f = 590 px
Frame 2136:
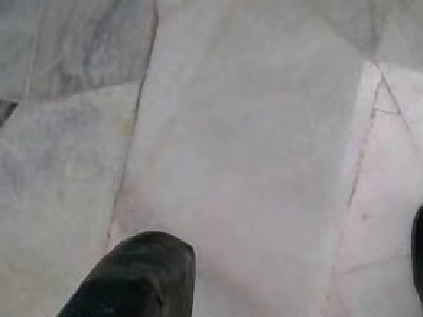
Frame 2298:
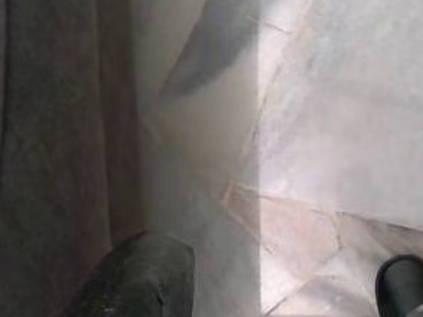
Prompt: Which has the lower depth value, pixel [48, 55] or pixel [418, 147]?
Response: I'd say pixel [48, 55].

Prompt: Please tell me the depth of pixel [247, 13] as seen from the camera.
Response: 26.2 in or so.

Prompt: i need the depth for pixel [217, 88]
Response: Somewhere near 26.4 in.

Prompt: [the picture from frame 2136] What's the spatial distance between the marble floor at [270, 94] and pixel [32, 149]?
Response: Roughly 11.6 in in a straight line.

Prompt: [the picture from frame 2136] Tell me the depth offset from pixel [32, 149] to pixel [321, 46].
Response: Looks like -4.0 in.

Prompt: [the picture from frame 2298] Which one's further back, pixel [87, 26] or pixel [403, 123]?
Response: Pixel [403, 123], by depth.

